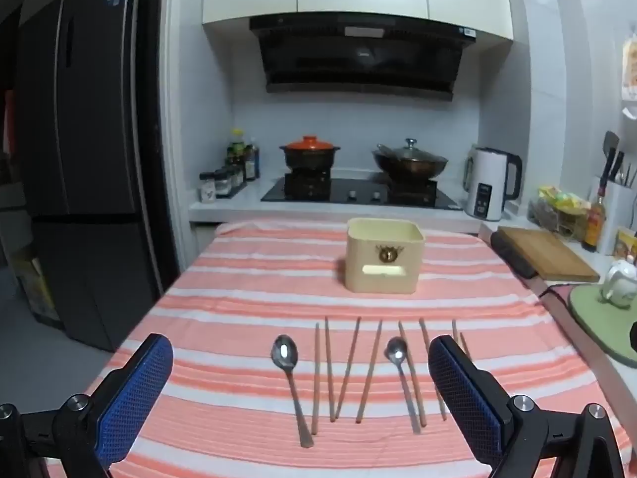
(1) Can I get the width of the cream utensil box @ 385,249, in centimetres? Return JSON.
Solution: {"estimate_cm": 15.9}
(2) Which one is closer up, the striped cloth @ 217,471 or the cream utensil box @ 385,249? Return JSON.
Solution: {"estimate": "striped cloth"}
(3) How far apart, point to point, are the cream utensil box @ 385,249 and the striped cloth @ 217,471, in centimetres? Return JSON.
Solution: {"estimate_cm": 48.6}
